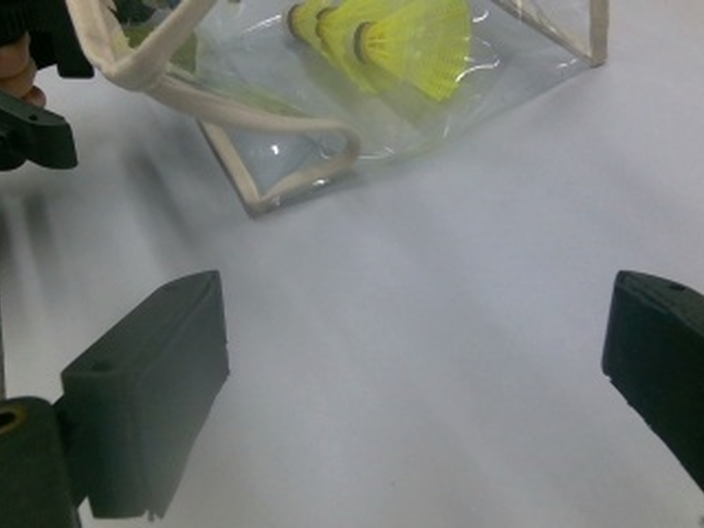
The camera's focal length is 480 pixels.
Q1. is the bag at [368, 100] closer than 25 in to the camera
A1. Yes

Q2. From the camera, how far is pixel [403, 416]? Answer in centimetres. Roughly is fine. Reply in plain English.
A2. From the viewpoint of this photo, pixel [403, 416] is 20 cm away.

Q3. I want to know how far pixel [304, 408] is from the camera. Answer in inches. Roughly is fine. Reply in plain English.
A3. Pixel [304, 408] sits 8 in from the camera.

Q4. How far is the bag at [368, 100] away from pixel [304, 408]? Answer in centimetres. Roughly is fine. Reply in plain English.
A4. The vector from the bag at [368, 100] to pixel [304, 408] has a length of 21 cm.

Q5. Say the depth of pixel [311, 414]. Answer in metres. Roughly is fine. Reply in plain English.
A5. In this image, the depth of pixel [311, 414] is roughly 0.21 m.

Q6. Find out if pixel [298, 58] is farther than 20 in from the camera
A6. No

